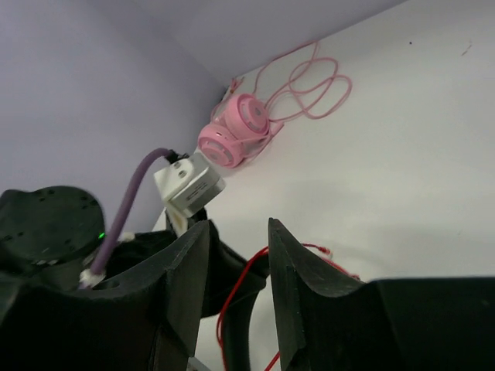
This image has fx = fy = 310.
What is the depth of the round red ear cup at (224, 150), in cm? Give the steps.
Physical span ≈ 10.0 cm
Edges: (202, 129), (238, 164)
Apparent span = sqrt((238 - 202)^2 + (164 - 129)^2) = 50 px
Depth = focal length * physical span / apparent span = 310 * 10.0 / 50 = 62.0 cm
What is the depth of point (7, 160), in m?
0.648
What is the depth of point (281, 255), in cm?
10.1
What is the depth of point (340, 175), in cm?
44.2
